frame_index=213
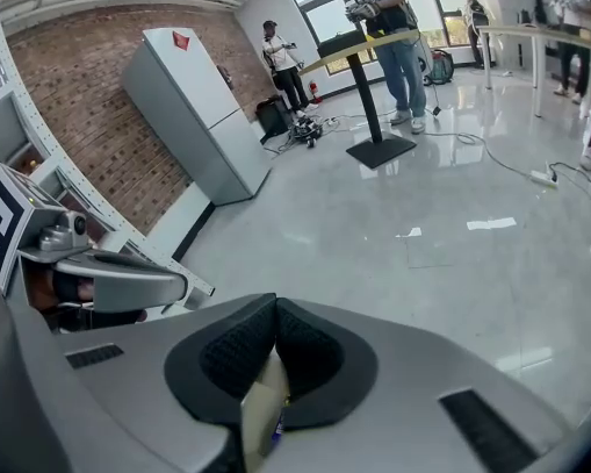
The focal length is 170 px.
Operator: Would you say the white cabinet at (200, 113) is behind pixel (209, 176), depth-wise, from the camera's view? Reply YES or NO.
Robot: NO
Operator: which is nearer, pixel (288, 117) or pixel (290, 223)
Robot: Pixel (290, 223) is closest.
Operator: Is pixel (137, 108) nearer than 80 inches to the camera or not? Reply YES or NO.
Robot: YES
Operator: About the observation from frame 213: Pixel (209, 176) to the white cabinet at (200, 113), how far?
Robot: 21.0 inches or so.
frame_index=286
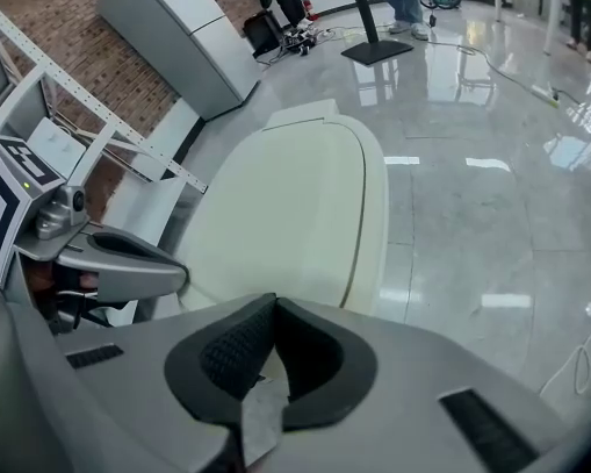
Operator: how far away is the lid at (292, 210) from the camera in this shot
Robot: 5.5 inches, roughly.
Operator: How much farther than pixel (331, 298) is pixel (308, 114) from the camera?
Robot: Just about 2.7 inches.
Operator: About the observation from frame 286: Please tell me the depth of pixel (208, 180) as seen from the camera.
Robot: 37.1 inches or so.
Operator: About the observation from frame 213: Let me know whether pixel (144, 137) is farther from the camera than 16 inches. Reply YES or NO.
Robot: YES
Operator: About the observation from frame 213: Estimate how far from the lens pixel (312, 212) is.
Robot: I'd estimate 41.1 inches.
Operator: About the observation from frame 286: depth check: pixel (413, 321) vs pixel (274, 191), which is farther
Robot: Pixel (413, 321) sits farther back.
